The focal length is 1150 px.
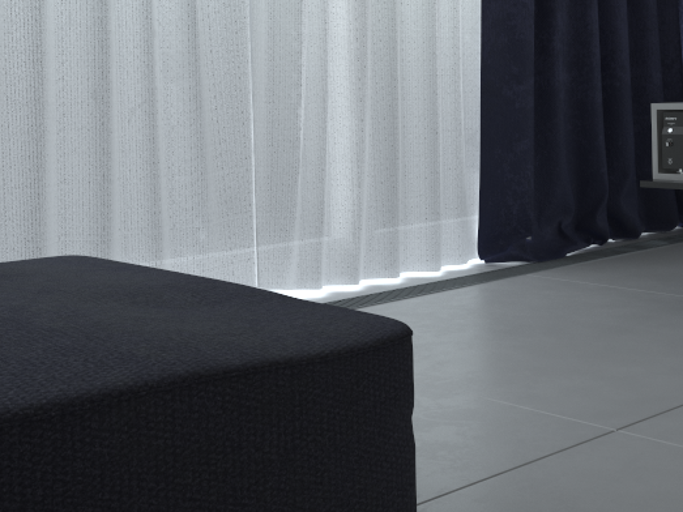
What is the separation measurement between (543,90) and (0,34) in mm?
1909

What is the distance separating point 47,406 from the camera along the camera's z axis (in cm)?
103

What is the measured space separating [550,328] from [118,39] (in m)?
1.21

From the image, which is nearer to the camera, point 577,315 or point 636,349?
point 636,349

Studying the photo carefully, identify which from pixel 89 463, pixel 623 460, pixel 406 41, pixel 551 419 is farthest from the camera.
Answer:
pixel 406 41

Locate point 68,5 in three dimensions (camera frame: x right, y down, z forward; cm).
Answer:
(-63, -57, 260)

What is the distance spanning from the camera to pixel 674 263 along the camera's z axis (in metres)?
3.56

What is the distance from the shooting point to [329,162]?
10.5 feet

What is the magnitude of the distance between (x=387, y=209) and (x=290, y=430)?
6.92 feet

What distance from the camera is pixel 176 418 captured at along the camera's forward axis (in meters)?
1.12

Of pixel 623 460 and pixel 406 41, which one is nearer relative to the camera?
pixel 623 460

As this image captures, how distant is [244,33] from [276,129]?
274mm

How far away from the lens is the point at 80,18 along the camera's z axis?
260 cm

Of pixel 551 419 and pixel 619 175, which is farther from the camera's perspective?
pixel 619 175

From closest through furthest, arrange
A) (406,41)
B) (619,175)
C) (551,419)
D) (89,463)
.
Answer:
(89,463), (551,419), (406,41), (619,175)

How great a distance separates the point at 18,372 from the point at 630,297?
2210mm

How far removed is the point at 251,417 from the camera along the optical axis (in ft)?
3.89

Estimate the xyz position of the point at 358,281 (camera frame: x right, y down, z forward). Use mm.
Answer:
(47, 67, 3233)

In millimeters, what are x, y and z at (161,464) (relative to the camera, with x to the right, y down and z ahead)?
(-168, 192, 1117)

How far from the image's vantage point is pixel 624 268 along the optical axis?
11.4 ft

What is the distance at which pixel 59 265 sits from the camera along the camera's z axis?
1.79 m

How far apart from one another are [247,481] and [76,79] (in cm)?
164

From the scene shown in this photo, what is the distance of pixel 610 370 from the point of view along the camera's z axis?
2310mm
